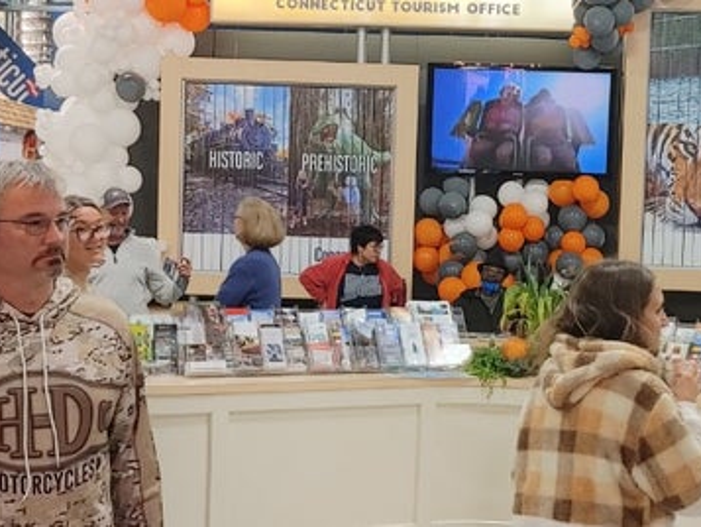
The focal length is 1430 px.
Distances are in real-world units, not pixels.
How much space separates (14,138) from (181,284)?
43.8ft

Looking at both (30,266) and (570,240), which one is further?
(570,240)

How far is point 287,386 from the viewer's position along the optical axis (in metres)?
5.50

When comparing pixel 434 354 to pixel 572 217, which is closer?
pixel 434 354

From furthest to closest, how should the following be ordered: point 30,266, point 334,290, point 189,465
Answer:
point 334,290 > point 189,465 > point 30,266

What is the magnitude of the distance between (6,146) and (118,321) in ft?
56.1

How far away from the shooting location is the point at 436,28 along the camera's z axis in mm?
7409

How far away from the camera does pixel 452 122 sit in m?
7.47

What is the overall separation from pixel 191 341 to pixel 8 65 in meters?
11.6

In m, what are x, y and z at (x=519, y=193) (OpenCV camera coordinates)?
(0.88, -0.36, 7.45)

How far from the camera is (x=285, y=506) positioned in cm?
563

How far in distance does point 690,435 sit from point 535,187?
454 centimetres

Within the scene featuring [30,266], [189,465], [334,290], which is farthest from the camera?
[334,290]

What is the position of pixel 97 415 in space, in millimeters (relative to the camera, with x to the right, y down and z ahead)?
(-427, 257, 2444)

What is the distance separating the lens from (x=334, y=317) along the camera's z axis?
19.4ft

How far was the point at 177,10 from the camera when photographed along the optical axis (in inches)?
284

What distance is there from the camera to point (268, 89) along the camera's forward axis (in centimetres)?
740

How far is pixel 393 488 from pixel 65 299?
137 inches

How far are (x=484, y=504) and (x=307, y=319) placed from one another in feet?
3.39

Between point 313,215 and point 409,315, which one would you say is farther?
point 313,215

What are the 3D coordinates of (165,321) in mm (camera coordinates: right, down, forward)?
(-712, 224, 5572)

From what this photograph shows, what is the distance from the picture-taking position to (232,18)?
740cm

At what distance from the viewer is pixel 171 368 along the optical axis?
217 inches
